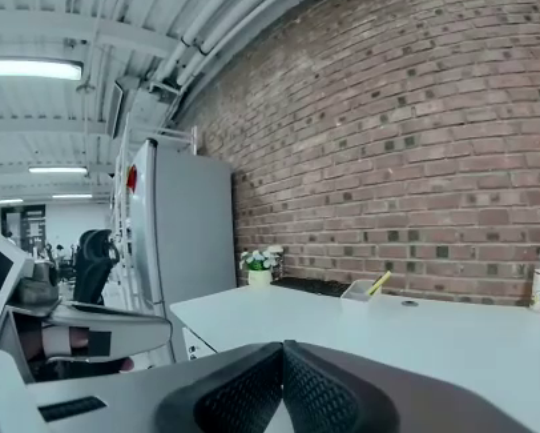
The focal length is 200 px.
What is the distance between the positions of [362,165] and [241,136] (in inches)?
35.11

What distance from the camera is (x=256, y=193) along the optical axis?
1.236 m

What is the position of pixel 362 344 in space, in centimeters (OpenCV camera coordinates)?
(20.7, 28.3, 36.8)

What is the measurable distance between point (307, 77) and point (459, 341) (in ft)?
4.061

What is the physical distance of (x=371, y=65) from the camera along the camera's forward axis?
2.379 ft

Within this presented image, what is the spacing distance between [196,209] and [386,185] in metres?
0.965

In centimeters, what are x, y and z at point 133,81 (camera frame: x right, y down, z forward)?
(-148.5, -149.8, 182.2)

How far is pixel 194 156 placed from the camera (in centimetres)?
115.4

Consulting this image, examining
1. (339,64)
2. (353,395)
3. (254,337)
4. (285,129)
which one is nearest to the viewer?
(353,395)

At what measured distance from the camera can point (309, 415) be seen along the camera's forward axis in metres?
0.063

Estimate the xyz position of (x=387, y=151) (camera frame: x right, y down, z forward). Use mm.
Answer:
(444, -261, 694)

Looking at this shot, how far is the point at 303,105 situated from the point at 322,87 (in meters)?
0.132

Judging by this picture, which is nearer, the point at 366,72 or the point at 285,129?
the point at 366,72

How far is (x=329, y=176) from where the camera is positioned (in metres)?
0.881

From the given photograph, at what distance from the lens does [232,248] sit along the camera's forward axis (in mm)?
1274

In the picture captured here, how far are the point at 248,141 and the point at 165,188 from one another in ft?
1.977

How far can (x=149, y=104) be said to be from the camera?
80.59 inches

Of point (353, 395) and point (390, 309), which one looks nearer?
point (353, 395)

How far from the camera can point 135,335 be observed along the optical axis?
0.124 m

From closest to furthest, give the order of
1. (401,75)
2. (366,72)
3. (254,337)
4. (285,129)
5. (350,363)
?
(350,363) < (254,337) < (401,75) < (366,72) < (285,129)

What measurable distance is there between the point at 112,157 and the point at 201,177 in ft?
12.957

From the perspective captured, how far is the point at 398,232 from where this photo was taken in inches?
25.89
